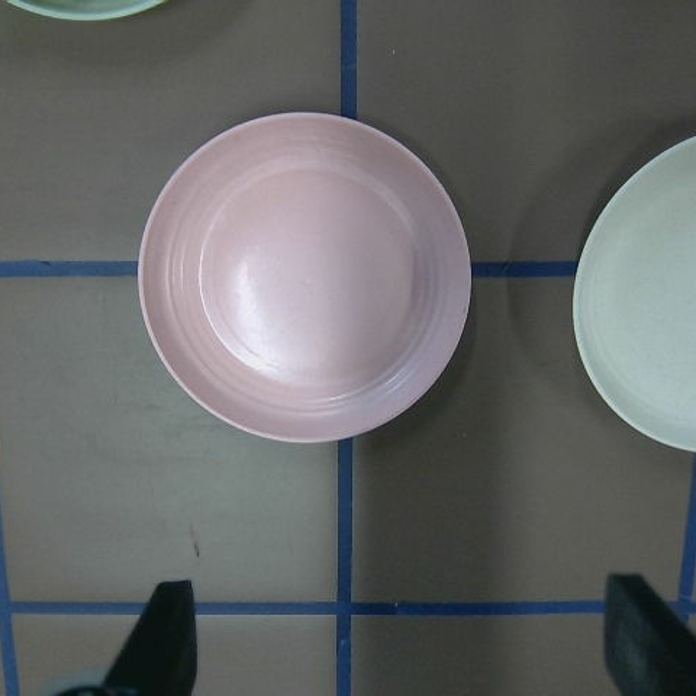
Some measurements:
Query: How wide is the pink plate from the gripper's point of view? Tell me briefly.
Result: Around 0.202 m across.
